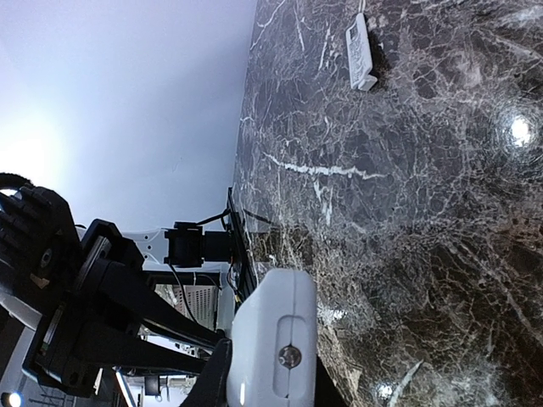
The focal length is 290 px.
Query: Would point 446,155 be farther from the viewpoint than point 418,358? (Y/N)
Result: Y.
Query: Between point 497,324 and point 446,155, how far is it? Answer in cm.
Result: 7.0
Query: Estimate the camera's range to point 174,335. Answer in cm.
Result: 14.0
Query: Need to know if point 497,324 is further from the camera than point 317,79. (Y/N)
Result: N.
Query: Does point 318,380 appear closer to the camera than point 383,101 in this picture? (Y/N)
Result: Y.
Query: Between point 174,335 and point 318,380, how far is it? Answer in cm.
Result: 10.2
